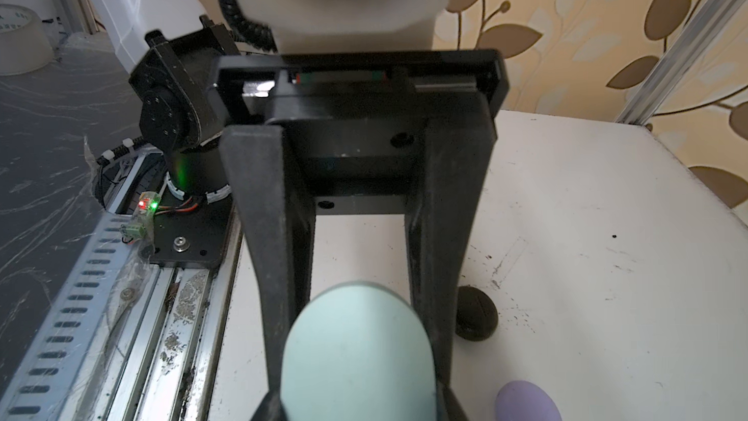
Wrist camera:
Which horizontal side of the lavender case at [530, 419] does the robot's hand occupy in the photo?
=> left
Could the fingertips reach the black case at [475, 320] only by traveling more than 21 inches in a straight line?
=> no
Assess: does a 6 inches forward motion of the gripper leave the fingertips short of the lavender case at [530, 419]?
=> no
